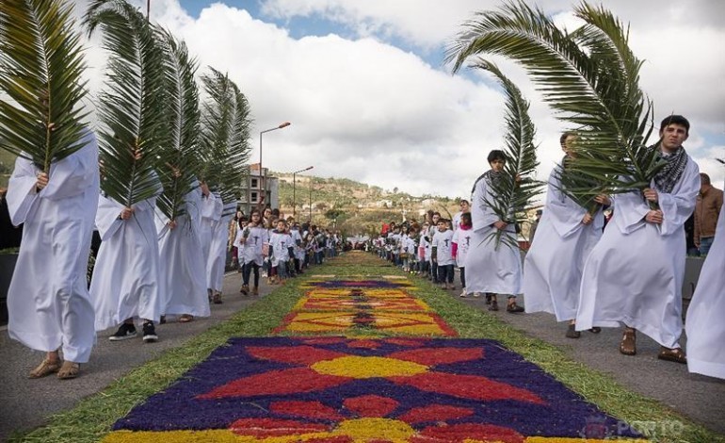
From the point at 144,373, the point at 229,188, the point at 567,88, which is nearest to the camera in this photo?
the point at 144,373

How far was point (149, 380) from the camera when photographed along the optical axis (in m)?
5.12

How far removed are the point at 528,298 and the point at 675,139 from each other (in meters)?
3.20

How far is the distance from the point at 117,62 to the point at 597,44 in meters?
5.72

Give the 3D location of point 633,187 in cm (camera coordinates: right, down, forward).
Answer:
(276, -35, 678)

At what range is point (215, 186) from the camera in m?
11.5

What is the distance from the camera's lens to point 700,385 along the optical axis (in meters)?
5.21

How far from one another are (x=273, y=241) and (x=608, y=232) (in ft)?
40.0

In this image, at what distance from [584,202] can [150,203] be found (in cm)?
538

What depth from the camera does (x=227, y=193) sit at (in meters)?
12.1

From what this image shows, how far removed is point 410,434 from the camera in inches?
141

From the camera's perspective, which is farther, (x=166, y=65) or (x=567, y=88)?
(x=166, y=65)

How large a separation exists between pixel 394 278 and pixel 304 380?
49.1 ft

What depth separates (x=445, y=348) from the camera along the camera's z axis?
6.56 meters

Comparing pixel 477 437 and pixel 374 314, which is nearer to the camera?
pixel 477 437

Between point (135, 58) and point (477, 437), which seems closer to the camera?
point (477, 437)

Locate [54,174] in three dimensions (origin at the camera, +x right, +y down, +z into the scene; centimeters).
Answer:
(-267, -40, 577)

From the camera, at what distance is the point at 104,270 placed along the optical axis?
7785mm

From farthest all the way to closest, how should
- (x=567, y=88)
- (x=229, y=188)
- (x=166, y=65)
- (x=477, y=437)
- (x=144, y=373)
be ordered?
1. (x=229, y=188)
2. (x=166, y=65)
3. (x=567, y=88)
4. (x=144, y=373)
5. (x=477, y=437)

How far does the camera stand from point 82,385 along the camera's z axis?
17.1 ft

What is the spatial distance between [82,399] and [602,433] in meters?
3.44

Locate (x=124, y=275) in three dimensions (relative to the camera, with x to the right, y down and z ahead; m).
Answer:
(-2.79, 0.63, 7.81)

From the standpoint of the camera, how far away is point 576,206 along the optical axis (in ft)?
28.5
